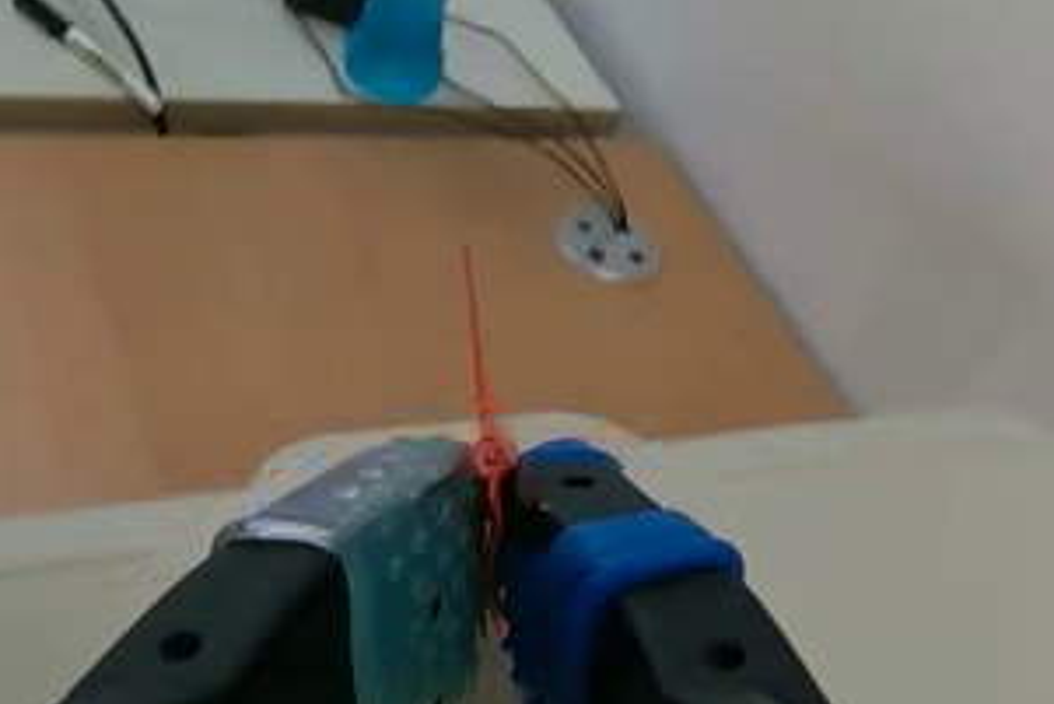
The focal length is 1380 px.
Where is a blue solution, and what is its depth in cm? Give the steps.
Location: (390, 57)
Edge pixels: (353, 30), (444, 35)
Size in the image = √((444 − 353)² + (35 − 30)²) = 91 px
Actual size ≈ 6.2 cm
Distance from the camera = focal length × actual size ÷ size in the image = 1380 × 6.2 ÷ 91 = 94.0 cm
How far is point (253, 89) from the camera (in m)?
0.908
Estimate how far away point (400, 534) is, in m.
0.111
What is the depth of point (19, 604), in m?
0.363
